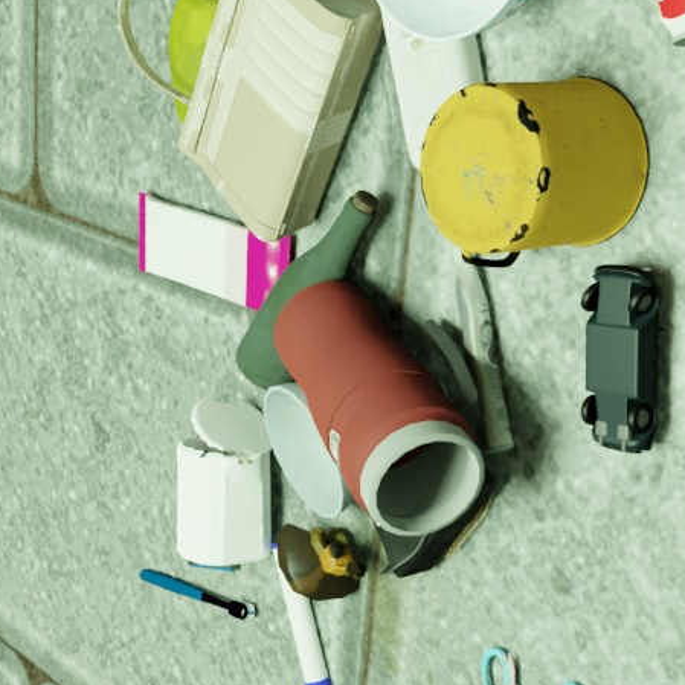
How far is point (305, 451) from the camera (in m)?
1.013
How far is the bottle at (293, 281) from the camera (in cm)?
101.2
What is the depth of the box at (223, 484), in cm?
111.6
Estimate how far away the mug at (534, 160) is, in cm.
82.4
